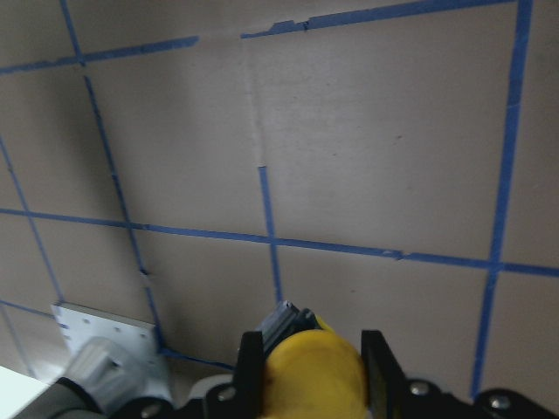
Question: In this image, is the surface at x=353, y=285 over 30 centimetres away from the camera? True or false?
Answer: true

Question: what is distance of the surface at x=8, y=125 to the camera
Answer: Roughly 63.9 centimetres.

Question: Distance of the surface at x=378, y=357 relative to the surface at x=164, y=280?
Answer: Roughly 55.2 centimetres in a straight line.

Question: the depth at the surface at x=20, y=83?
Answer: Around 58.4 centimetres.

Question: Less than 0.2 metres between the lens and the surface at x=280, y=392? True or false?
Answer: true

